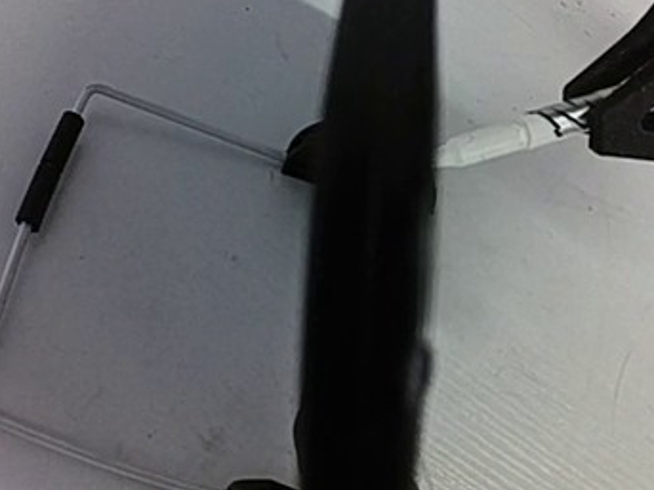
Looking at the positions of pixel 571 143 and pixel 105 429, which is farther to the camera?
pixel 571 143

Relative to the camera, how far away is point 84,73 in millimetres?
288

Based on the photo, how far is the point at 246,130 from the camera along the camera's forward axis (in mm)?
306

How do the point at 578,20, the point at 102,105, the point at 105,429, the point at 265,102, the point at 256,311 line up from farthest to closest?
the point at 578,20, the point at 265,102, the point at 102,105, the point at 256,311, the point at 105,429

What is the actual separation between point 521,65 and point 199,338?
0.29 metres

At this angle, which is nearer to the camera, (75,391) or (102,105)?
(75,391)

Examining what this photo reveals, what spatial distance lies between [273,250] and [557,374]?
148 mm

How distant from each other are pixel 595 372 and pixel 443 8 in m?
0.26

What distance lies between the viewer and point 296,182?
0.30 metres

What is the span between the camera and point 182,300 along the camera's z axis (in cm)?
25.3

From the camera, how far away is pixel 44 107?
27.1 cm

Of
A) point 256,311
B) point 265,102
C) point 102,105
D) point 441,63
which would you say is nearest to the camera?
point 256,311

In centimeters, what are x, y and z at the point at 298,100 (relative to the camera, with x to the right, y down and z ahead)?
(-1.5, -7.4, 32.7)

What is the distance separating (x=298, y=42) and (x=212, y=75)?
60 mm

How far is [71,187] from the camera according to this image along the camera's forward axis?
25.8 cm

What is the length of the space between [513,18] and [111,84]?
0.30 m

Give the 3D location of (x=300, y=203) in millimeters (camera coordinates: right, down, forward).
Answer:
(-12, -19, 295)

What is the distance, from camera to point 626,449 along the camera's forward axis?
289mm

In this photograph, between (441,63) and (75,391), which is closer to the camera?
(75,391)

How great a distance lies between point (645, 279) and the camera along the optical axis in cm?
35.4

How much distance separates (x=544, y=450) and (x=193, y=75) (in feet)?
0.80

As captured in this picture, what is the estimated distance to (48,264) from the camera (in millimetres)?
239

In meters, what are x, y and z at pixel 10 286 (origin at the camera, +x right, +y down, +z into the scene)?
(-0.120, 0.018, 0.228)
